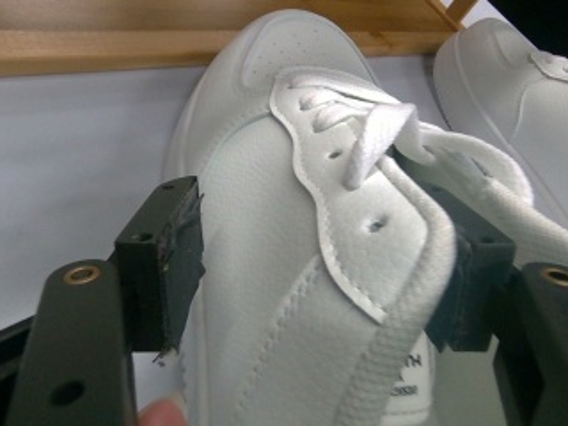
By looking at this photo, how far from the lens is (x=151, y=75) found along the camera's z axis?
0.21 meters

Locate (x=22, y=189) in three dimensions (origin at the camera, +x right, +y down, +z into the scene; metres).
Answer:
(-0.104, -0.010, 0.150)

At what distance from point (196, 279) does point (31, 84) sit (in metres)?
0.15

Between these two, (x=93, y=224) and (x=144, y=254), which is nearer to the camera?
(x=144, y=254)

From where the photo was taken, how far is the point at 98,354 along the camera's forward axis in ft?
0.18

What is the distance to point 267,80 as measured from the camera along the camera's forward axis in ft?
0.49

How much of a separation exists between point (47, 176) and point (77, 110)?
40mm

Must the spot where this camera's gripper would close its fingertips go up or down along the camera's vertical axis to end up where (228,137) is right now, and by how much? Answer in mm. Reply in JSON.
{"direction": "up", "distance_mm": 19}

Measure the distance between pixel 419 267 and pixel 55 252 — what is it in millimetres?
132

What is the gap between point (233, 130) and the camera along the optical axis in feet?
0.39

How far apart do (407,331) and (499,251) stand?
24 mm

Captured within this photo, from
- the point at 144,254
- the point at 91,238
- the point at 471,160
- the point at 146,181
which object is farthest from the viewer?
the point at 146,181

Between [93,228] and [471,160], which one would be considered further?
[93,228]

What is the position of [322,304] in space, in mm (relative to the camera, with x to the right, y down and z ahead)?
(8, 19, 79)

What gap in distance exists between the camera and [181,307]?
3.43 inches

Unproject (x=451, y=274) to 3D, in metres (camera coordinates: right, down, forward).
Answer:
(0.033, 0.012, 0.076)

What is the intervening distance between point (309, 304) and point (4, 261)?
11.7 centimetres

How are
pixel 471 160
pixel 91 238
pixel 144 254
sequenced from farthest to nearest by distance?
pixel 91 238 > pixel 471 160 > pixel 144 254

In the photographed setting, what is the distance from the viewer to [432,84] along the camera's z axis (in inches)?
13.33

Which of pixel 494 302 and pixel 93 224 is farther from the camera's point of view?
pixel 93 224

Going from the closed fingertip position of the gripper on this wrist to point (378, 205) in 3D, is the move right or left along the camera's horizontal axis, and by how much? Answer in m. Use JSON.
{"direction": "right", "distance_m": 0.018}

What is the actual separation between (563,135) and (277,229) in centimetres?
23.2

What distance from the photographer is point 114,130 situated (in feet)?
0.59

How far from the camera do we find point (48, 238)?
144 millimetres

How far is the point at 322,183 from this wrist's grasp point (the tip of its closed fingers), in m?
0.02

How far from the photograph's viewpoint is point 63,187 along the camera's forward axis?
157mm

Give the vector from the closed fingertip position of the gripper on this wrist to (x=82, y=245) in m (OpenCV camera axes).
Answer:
(-0.080, 0.017, 0.040)
